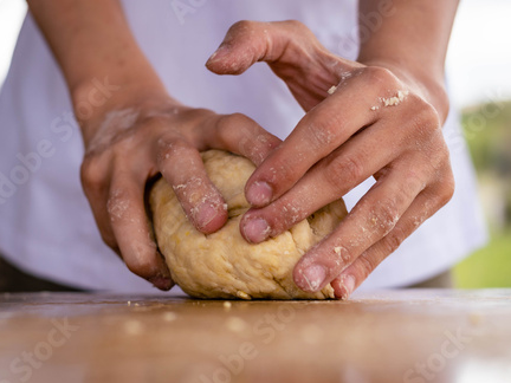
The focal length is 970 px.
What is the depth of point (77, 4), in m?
0.770
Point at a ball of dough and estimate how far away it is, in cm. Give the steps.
Location: (228, 247)
Edge pixels: (155, 219), (332, 290)
Span in pixels = sqrt((332 - 155)^2 + (290 - 219)^2) = 191 px
Physical span ≈ 13.0 cm
Distance = focal length * physical span / span in pixels = 970 * 13.0 / 191 = 66.0 cm
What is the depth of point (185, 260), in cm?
66.8
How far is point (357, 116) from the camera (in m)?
0.615
